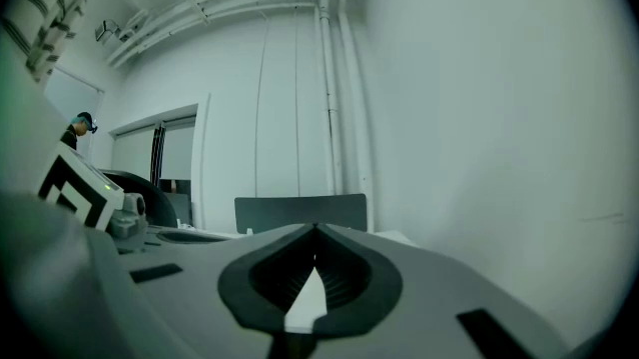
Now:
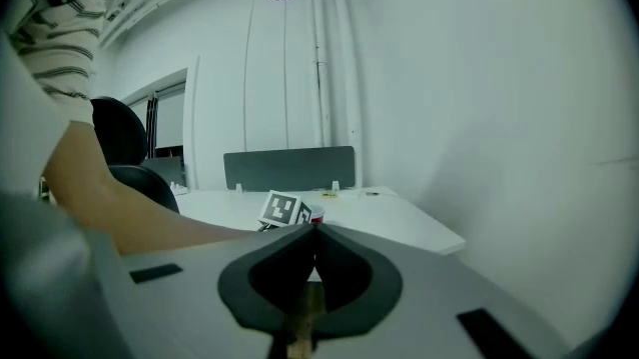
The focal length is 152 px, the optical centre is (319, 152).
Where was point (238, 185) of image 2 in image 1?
[249, 230]
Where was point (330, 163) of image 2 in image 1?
[342, 211]
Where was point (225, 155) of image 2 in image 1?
[236, 199]
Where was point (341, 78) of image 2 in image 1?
[351, 124]
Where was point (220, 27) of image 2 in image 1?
[232, 65]
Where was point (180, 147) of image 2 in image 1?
[187, 182]
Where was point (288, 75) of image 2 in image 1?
[300, 120]
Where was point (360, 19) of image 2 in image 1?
[367, 64]
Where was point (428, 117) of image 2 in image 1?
[438, 170]
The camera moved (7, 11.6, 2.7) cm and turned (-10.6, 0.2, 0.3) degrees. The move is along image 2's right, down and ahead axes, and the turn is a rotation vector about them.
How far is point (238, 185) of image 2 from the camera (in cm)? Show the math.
Match in image 1: (249, 230)
Lens distortion: too large to triangulate
Depth by eye ≈ 85.9 cm
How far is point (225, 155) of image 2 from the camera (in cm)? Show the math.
Match in image 1: (236, 199)
Lens distortion: too large to triangulate
Depth by eye ≈ 85.5 cm
